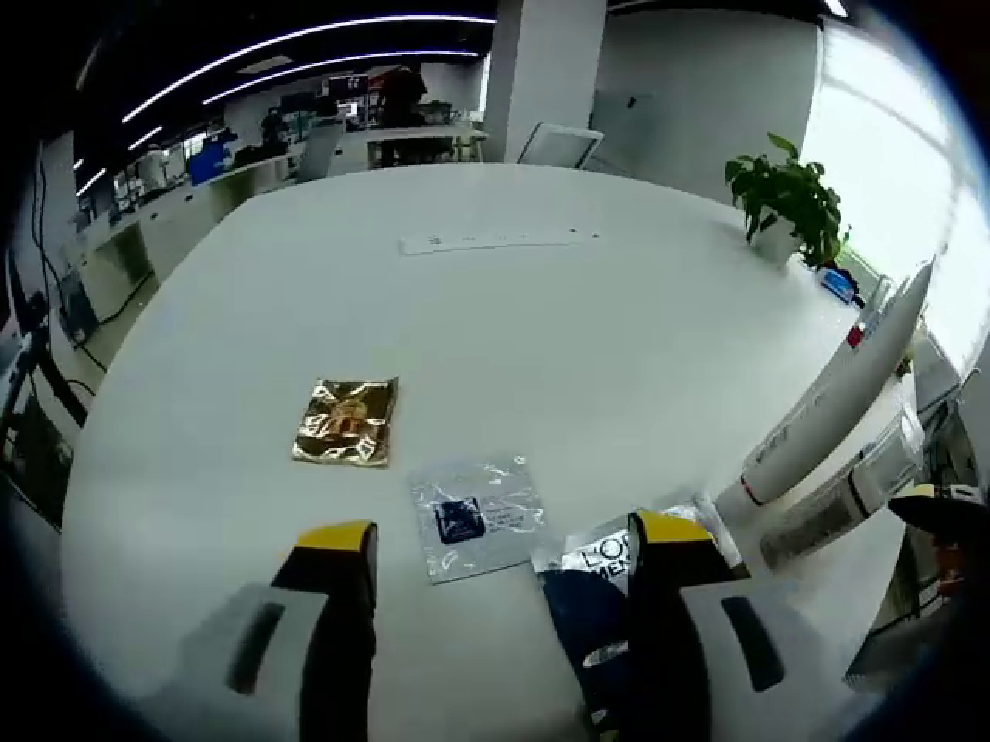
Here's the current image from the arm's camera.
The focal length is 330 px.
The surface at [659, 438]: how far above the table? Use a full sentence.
Relative to the table, the height of the surface at [659, 438] is 0.000 metres.
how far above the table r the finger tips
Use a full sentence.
To bring its tips level with the table, the hand must descend 0.042 metres.
